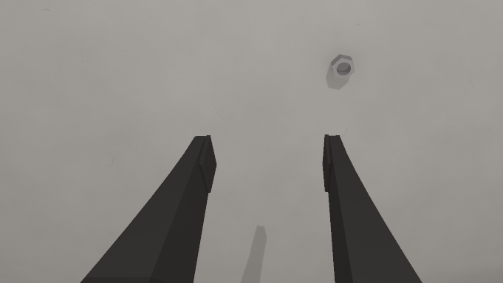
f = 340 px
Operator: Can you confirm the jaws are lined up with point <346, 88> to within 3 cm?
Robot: no
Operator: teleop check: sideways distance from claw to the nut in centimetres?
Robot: 4.4 cm to the right
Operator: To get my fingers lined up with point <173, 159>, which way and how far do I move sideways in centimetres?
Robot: 7.7 cm to the left
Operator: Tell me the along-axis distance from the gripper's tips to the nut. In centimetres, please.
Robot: 8.1 cm
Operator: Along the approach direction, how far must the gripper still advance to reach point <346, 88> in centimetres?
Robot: 8.2 cm
